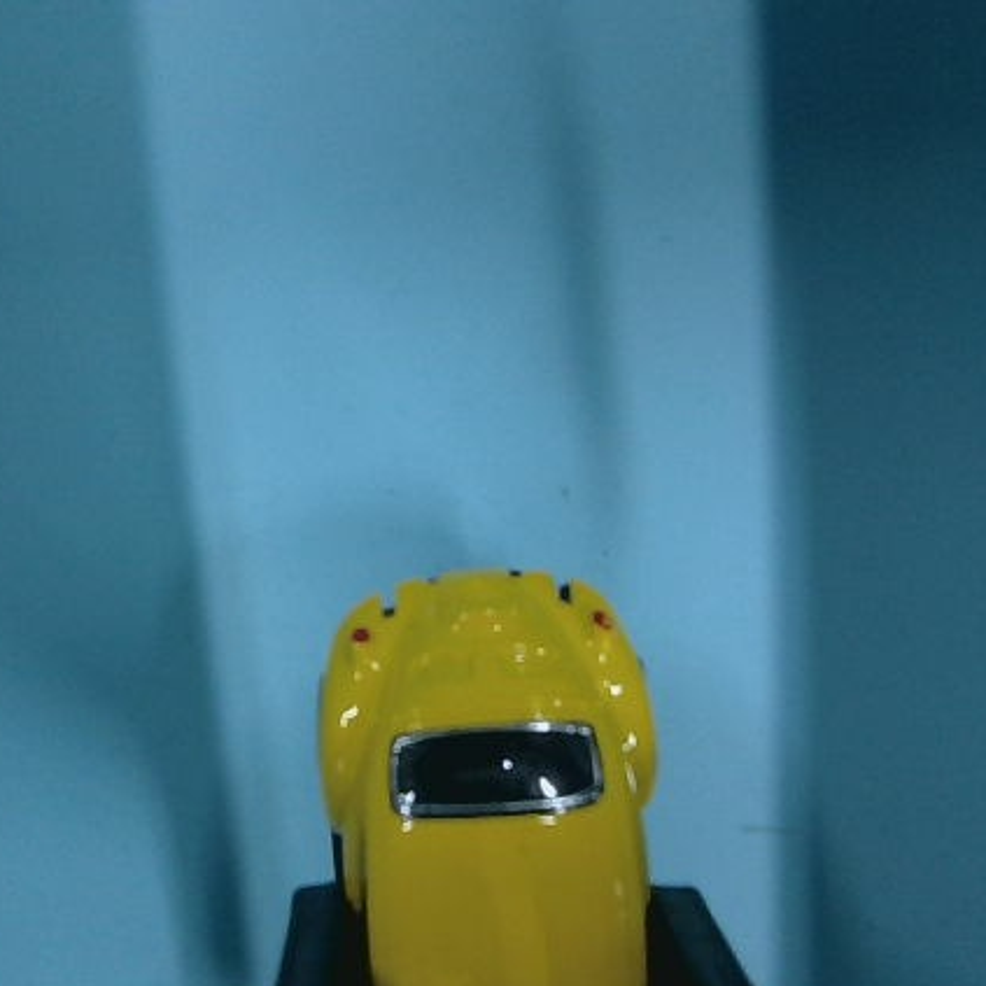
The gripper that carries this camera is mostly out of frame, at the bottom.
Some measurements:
What's the camera depth reading for the yellow beetle car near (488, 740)? Answer in a sentence.

In camera coordinates, the yellow beetle car has a depth of 5.3 inches.

Sideways and up-down adjustment to point the claw at the yellow beetle car? Answer in a sentence.

To point right at the yellow beetle car, I need to shift 0.1 inches left and 1.5 inches up.

